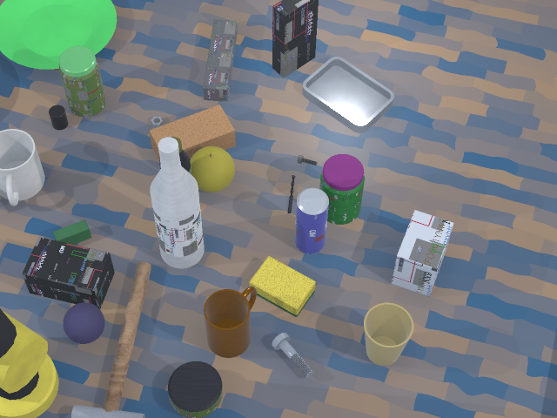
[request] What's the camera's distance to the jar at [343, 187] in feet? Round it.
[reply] Approx. 6 ft
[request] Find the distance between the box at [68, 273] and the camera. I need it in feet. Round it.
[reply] Approx. 5 ft
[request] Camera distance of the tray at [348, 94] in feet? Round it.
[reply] Approx. 6 ft
